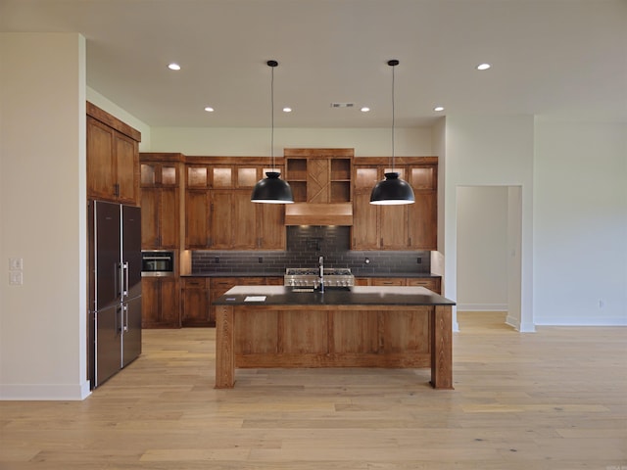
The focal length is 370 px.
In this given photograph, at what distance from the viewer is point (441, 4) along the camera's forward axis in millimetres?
2994

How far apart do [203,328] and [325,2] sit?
505 cm

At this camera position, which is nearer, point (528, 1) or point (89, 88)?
point (528, 1)

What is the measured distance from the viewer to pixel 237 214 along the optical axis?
6.41m

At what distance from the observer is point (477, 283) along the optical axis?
748 centimetres

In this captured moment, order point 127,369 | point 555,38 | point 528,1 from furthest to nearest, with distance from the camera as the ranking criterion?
point 127,369
point 555,38
point 528,1

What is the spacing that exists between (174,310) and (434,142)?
5.36m

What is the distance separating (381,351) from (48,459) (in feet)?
10.1

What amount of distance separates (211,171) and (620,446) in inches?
240

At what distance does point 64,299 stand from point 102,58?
8.30 ft

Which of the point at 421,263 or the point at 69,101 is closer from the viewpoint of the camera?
the point at 69,101

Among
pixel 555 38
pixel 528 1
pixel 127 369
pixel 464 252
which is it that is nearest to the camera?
pixel 528 1

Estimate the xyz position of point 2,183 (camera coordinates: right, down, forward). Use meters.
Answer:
(-2.84, -0.47, 3.35)

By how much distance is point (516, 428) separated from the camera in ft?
9.55

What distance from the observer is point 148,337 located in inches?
220

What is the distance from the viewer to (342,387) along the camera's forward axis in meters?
3.67

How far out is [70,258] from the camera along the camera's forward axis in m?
3.40

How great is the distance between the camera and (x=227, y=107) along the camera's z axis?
546 centimetres

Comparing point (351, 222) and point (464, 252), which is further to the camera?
point (464, 252)

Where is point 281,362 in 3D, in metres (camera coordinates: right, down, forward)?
(-0.36, 1.45, 4.14)

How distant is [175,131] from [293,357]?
473 cm

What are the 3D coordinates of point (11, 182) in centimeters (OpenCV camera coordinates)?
(-277, -48, 336)

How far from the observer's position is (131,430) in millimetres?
2881
